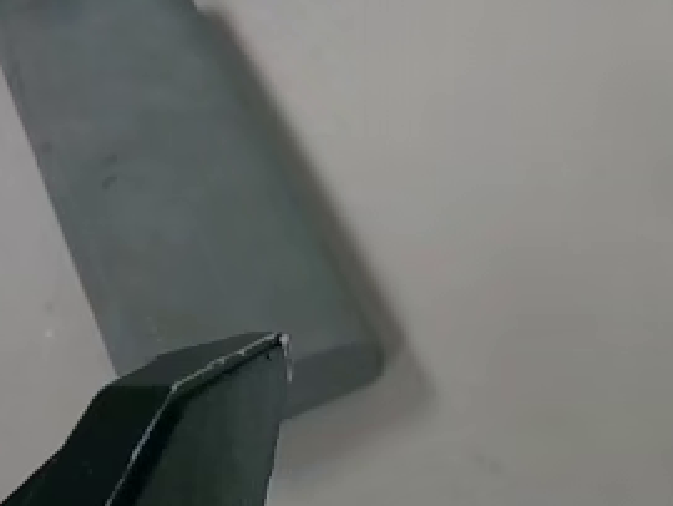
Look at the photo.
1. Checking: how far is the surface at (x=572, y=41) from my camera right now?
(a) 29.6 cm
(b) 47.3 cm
a
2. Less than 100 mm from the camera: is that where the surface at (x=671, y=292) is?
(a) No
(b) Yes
a
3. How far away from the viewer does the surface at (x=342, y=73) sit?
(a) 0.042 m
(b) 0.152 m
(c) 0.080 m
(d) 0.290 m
d
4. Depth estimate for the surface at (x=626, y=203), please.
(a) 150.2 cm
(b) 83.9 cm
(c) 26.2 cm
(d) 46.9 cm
c
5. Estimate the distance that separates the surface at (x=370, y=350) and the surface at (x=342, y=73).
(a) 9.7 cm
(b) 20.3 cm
a
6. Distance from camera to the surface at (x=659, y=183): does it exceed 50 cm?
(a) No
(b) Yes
a
